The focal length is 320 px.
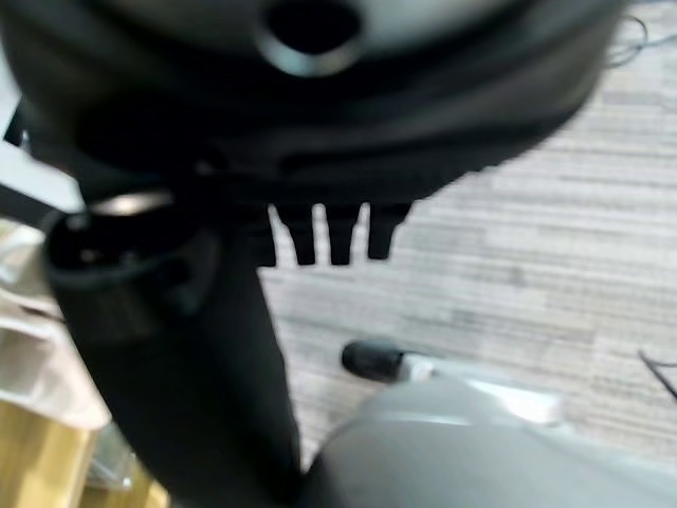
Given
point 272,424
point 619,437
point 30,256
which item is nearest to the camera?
point 272,424

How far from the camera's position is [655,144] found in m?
0.54

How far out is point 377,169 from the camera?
68mm

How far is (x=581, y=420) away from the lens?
0.48 meters

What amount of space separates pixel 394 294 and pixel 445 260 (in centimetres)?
11.2

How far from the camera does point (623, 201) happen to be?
53.3 centimetres

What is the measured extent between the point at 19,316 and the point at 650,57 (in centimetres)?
106.9

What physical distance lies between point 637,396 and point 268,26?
664 millimetres

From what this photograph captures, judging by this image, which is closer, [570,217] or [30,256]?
[30,256]

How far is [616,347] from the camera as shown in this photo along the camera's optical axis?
0.49 m

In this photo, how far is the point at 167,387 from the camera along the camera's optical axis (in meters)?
0.07

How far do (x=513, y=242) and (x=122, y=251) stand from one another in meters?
0.61

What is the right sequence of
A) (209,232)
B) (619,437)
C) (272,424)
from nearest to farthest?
(209,232), (272,424), (619,437)

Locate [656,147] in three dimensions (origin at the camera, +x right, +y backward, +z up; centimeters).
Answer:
(54.7, -53.7, 20.2)

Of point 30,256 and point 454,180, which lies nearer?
point 454,180

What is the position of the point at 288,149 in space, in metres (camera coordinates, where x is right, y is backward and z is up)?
(-0.009, -0.060, 0.022)

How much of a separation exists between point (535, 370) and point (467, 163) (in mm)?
562

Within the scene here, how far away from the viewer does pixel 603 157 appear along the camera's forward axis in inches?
21.88

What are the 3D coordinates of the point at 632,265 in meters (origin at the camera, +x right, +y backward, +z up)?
(0.475, -0.511, 0.001)

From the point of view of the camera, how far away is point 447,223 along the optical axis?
0.59 meters

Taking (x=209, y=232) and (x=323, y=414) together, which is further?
(x=323, y=414)

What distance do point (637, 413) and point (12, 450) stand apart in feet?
2.80

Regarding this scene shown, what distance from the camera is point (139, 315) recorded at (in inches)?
2.40
